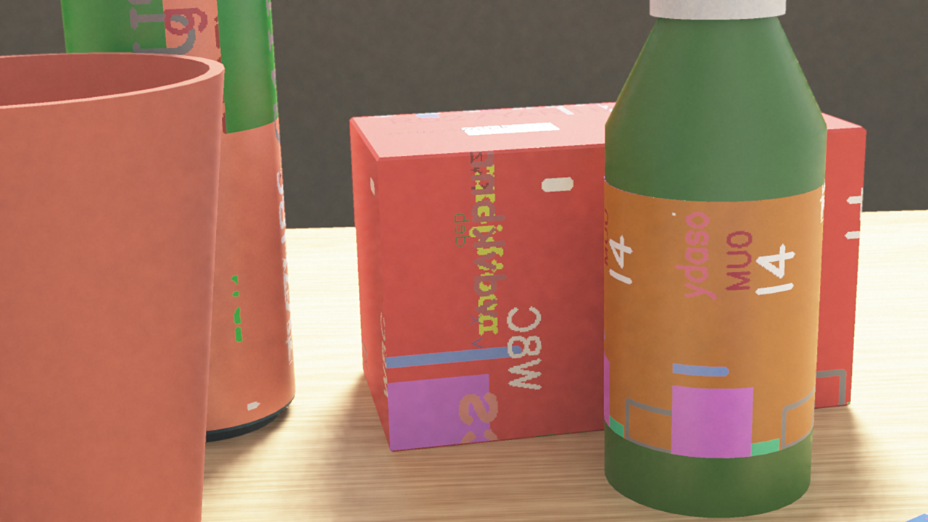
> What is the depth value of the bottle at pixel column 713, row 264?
0.287 m
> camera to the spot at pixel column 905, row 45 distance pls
0.777 m
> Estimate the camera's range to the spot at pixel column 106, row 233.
0.251 m
